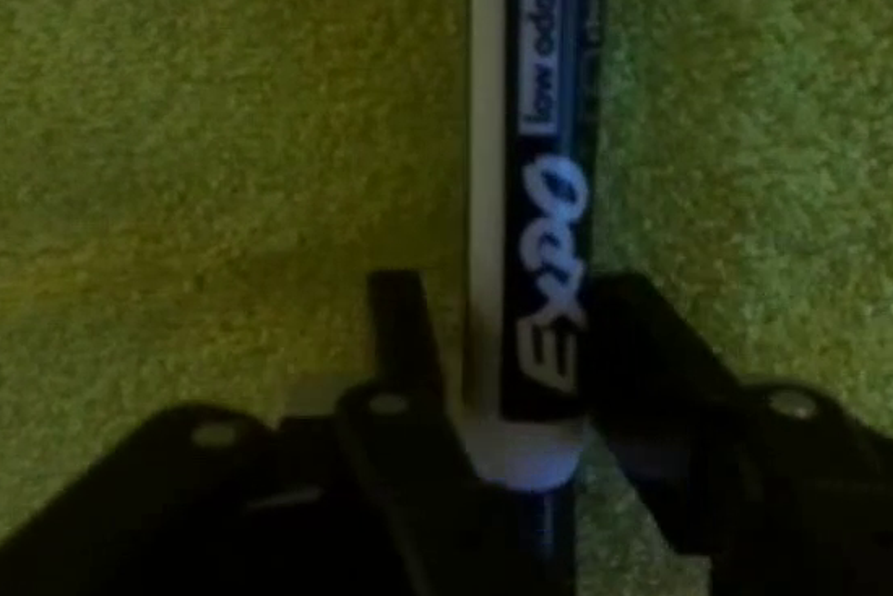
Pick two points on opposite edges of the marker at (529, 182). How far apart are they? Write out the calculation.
Physical span ~ 1.6 cm
Edges: (468, 179), (591, 185)
Apparent span = sqrt((591 - 468)**2 + (185 - 179)**2) = 123 px
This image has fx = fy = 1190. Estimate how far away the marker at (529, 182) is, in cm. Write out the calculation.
Depth = focal length * physical span / apparent span = 1190 * 1.6 / 123 = 15.5 cm
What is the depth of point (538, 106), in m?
0.154
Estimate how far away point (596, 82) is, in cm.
15.6
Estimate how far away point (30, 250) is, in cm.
20.2
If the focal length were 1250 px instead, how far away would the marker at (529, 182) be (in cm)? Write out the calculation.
Depth = focal length * physical span / apparent span = 1250 * 1.6 / 123 = 16.3 cm
